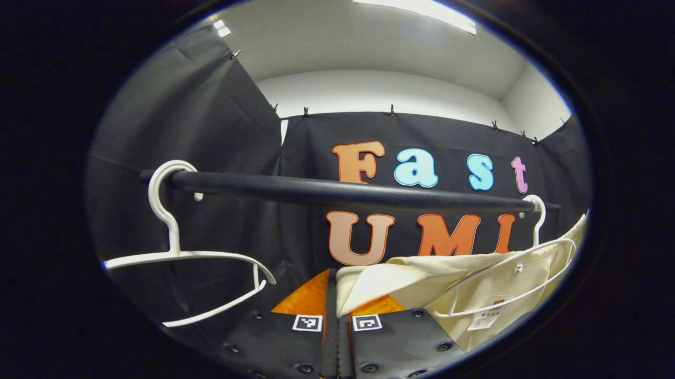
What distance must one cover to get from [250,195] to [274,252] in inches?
28.39

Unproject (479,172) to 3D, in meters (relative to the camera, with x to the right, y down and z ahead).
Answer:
(0.757, -0.111, 0.655)

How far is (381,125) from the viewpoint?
886 mm

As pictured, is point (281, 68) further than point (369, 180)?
Yes

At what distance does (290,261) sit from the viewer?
75.8cm

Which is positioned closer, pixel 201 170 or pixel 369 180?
pixel 201 170

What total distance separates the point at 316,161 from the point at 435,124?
2.486ft

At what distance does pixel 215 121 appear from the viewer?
16.93 inches

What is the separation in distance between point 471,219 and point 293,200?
0.865 meters

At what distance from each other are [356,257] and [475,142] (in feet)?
3.240

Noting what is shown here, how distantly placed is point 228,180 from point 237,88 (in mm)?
755

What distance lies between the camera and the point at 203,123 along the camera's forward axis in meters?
0.378

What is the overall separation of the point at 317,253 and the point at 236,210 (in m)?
0.472

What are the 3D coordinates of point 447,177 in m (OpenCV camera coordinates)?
(0.552, -0.077, 0.710)

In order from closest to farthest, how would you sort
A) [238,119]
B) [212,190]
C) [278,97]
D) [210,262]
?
1. [212,190]
2. [210,262]
3. [238,119]
4. [278,97]

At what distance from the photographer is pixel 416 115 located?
2.783 feet

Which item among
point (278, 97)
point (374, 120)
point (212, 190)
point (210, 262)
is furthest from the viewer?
point (278, 97)

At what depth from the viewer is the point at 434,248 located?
64.1 centimetres

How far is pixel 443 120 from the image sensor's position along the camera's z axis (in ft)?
2.616

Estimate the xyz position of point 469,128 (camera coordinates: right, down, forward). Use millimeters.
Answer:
(816, -443, 729)

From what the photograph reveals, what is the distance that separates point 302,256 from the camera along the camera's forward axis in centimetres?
79.8

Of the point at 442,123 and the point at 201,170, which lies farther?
the point at 442,123

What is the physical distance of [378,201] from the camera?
0.316 feet
